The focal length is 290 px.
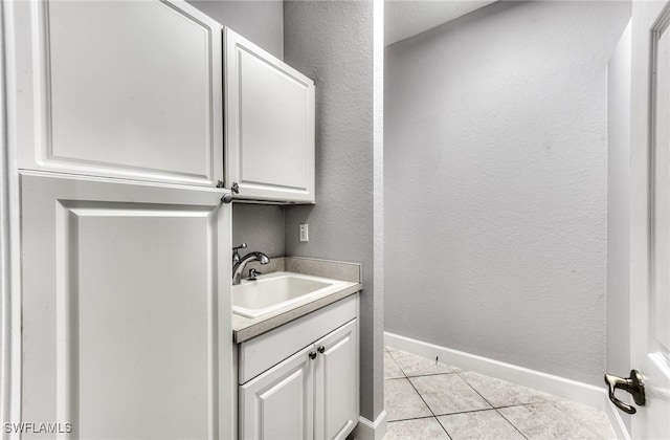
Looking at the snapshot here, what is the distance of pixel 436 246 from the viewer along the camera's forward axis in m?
2.31

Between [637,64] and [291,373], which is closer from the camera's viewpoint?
[637,64]

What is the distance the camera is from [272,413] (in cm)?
103

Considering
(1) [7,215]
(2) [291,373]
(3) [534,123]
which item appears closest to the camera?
(1) [7,215]

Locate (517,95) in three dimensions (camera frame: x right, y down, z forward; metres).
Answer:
(1.27, -0.86, 1.98)

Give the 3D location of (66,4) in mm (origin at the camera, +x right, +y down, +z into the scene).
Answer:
(-685, -548, 727)

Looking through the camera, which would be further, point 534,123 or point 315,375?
point 534,123

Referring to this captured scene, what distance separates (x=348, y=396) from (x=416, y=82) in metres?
2.33

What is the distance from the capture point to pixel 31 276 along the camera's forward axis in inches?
20.7

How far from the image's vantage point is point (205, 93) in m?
1.09

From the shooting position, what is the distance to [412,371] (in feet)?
7.14

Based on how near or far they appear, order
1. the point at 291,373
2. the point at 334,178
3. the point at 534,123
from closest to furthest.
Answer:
the point at 291,373 → the point at 334,178 → the point at 534,123

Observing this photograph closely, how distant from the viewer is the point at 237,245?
1.62 m

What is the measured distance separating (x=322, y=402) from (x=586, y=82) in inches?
93.5

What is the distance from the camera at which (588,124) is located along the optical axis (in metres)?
1.77

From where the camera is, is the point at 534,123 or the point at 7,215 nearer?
the point at 7,215

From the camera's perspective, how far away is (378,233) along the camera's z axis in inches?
60.6

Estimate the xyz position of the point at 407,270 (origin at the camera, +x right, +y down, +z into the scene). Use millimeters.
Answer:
(628, 438, 2461)

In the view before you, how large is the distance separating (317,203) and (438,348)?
1595 mm

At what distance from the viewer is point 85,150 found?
0.76 meters

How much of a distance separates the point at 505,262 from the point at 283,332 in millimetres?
1719

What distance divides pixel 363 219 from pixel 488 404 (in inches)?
56.5

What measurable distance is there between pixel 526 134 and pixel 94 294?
2387mm
